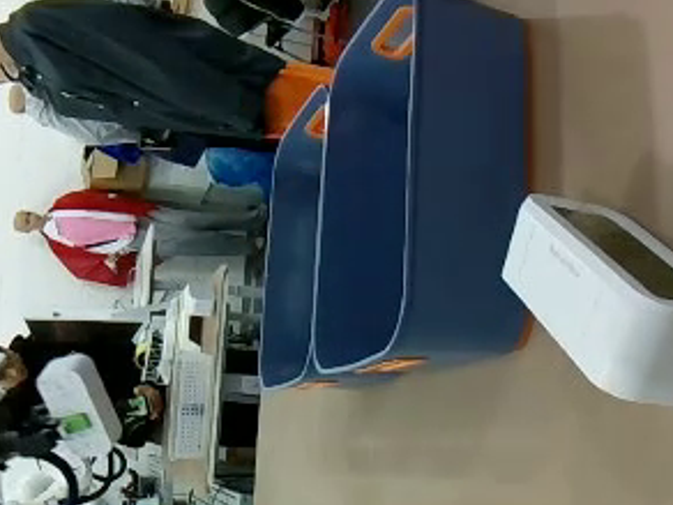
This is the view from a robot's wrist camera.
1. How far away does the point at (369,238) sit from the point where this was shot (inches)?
28.2 in.
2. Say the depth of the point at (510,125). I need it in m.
0.566 m.
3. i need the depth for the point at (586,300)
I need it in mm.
365 mm.
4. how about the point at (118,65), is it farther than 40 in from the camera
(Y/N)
Y.
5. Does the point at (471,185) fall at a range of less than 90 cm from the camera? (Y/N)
Y.
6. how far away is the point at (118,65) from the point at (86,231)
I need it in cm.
200.1 cm.
